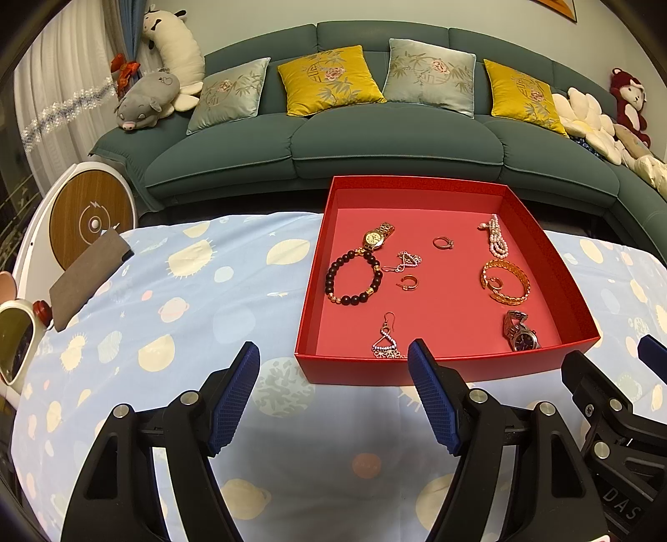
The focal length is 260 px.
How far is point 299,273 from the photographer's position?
263 mm

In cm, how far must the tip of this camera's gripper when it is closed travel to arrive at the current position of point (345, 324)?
8.6

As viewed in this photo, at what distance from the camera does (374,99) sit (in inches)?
35.00

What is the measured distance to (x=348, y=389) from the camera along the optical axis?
0.586 feet

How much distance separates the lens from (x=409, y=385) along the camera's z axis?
6.80 inches

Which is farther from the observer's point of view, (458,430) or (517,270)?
(517,270)

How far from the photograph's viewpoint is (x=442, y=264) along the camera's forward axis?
255 millimetres

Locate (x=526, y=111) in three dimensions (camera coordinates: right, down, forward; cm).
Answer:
(85.3, -74.9, 72.0)

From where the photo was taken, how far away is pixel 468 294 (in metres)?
0.225

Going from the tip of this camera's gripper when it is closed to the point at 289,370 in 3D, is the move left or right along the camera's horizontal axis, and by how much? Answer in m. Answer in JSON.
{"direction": "left", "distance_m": 0.035}

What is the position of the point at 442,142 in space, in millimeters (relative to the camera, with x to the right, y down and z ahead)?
(329, -422, 662)

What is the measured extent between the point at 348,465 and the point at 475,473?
0.127 m

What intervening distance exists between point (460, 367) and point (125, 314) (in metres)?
0.361

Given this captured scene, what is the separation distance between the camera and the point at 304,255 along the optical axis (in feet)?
0.923

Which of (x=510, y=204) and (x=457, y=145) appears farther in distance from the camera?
(x=457, y=145)

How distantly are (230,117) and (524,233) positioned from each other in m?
1.215

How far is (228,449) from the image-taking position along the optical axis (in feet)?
0.487

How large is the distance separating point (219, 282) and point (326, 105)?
3.124 feet

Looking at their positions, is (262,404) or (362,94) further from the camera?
(362,94)

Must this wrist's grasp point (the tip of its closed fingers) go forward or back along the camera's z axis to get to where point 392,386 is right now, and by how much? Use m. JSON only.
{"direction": "forward", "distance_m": 0.045}

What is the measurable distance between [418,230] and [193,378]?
28.7 cm

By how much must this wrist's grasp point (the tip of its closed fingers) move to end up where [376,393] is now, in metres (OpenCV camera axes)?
(0.030, 0.047, 0.043)

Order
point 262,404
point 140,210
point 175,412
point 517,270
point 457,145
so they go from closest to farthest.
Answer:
1. point 175,412
2. point 262,404
3. point 517,270
4. point 457,145
5. point 140,210

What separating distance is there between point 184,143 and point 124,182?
32.5cm

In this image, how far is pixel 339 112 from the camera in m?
0.817

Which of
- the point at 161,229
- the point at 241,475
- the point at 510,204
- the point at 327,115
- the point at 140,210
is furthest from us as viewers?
the point at 140,210

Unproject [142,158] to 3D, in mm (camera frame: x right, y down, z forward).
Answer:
(-857, -543, 817)
